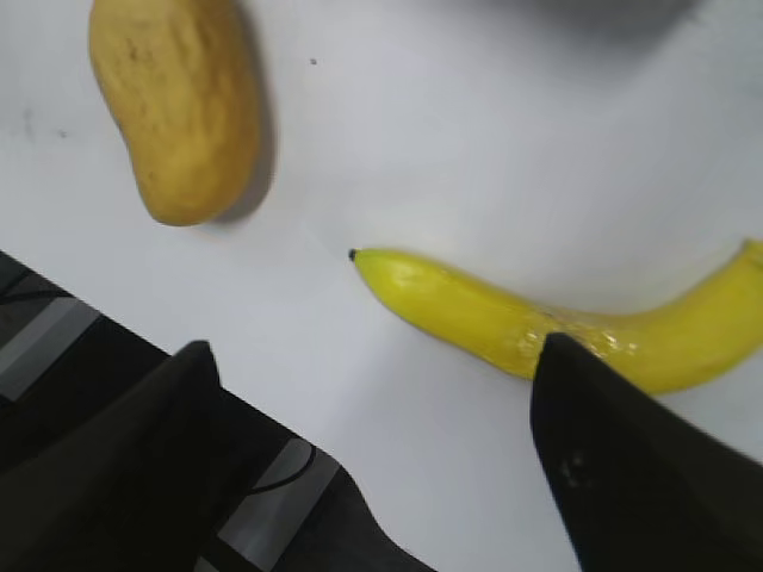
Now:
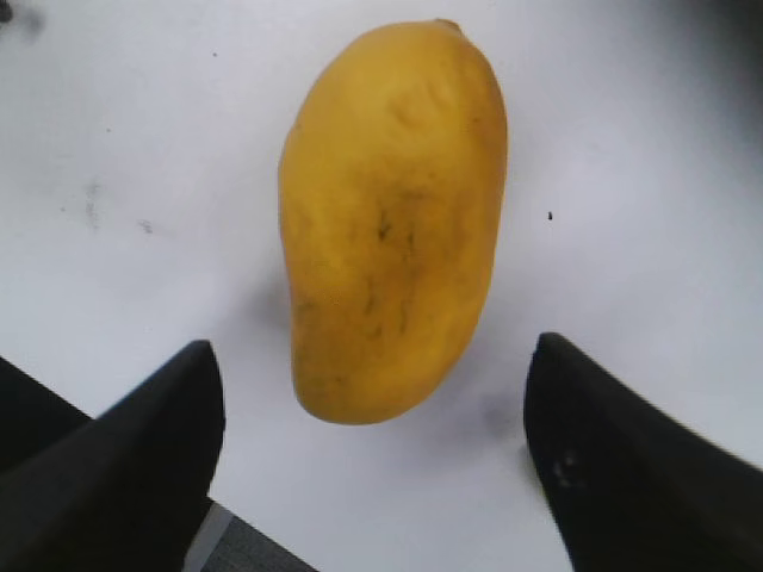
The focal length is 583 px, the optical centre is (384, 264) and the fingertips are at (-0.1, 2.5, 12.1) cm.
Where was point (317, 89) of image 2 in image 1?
out of view
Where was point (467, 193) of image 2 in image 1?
[178, 18]
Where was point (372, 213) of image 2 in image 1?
[124, 44]
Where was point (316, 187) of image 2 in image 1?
[97, 40]
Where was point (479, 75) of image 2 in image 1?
out of view
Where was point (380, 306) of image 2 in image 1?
[149, 108]
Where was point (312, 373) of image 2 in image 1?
[138, 177]
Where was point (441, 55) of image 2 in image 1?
out of view
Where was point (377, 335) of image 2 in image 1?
[154, 130]
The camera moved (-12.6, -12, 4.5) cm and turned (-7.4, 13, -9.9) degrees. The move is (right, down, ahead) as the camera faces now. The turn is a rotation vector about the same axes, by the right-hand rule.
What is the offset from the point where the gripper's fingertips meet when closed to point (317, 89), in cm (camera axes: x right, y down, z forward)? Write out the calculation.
Same point in image 1: out of view, so can't triangulate
Estimated depth: about 15.1 cm
Right of the camera = (x - centre x) * depth / focal length = (317 - 384) * 15.1 / 583 = -1.7 cm
Down from the camera = (y - centre y) * depth / focal length = (89 - 264) * 15.1 / 583 = -4.5 cm
Offset = (right, down, depth) - fingertips = (-1.7, -4.5, 15.1) - (-0.1, 2.5, 12.1) = (-1.6, -7.0, 3.0) cm
If I closed now, would that point be between the fingertips? no
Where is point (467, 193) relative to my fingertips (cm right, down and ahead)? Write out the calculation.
Same point in image 1: (178, 18)
Lens distortion: small
Without the rotation = (178, 18) rotated by (7.4, -13, 9.9) degrees = (55, -163)
Shift in x = 55 - 467 = -412 px
Pixels from centre = 55 - 384 = -329 px
Depth = (focal length * move right - pixels from centre * move ahead) / shift = (583 * (-12.6) - (-329) * 4.5) / (-412) = (-7345.8 - (-1480.5)) / (-412) = -5865.3 / (-412) = 14.2 cm
Right of the camera = (x - centre x) * depth / focal length = (467 - 384) * 14.2 / 583 = 2.0 cm
Down from the camera = (y - centre y) * depth / focal length = (193 - 264) * 14.2 / 583 = -1.7 cm
Offset = (right, down, depth) - fingertips = (2.0, -1.7, 14.2) - (-0.1, 2.5, 12.1) = (2.1, -4.2, 2.1) cm
If I closed now, would that point be between the fingertips? no
